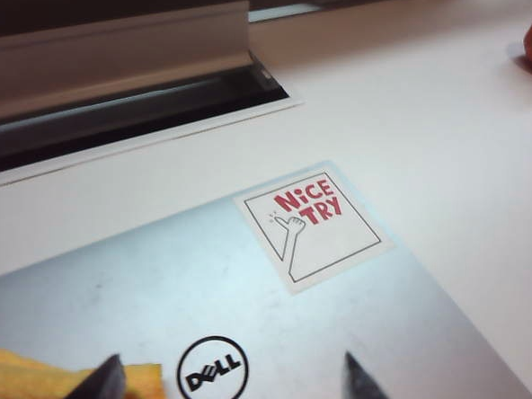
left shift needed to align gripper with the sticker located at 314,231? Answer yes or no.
No.

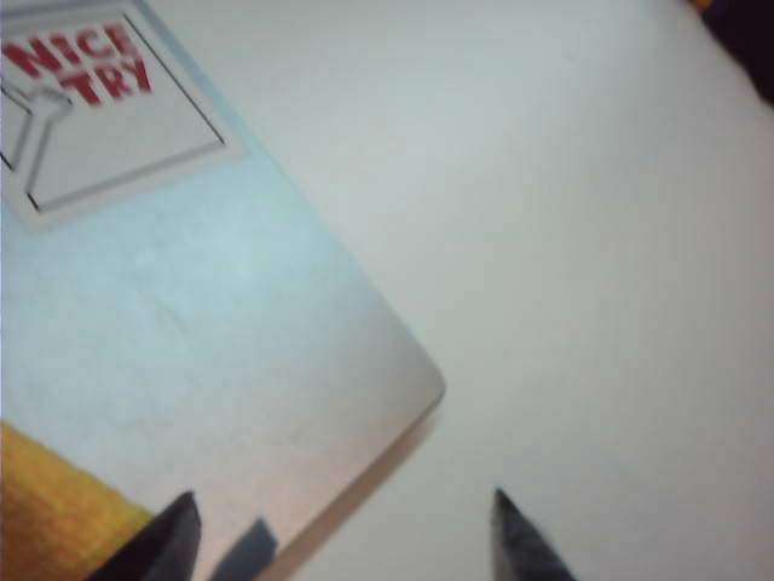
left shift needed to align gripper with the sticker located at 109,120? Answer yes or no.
Yes.

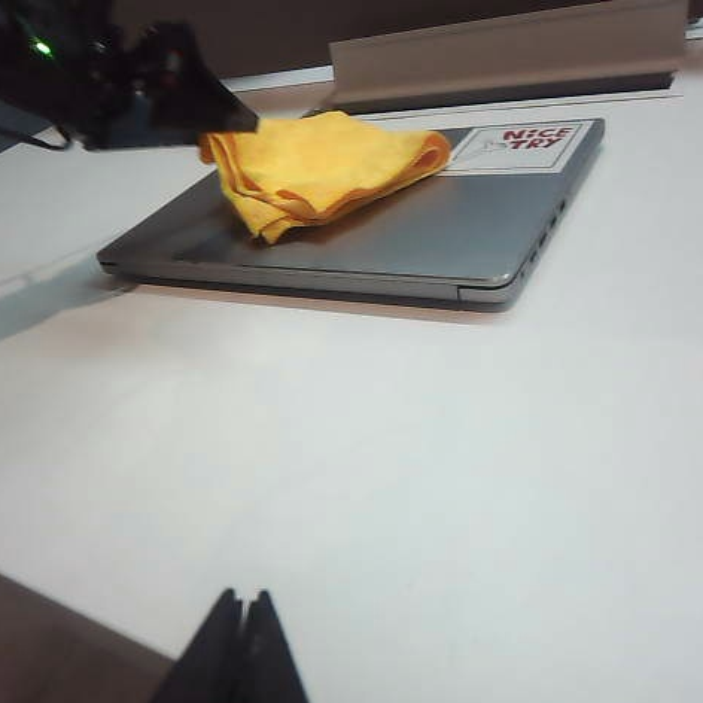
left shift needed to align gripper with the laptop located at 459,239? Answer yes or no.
No.

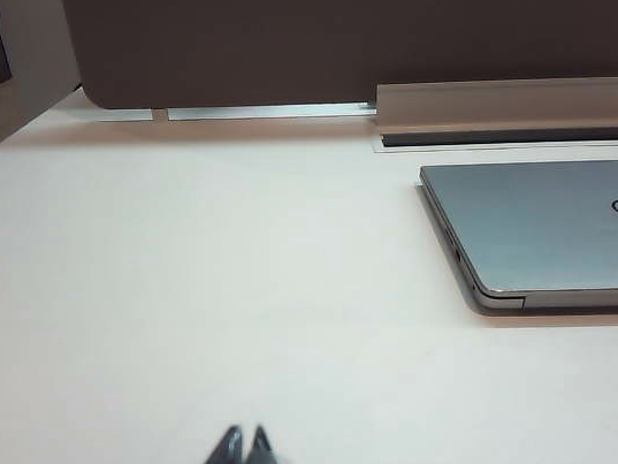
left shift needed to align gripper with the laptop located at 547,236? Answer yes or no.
No.

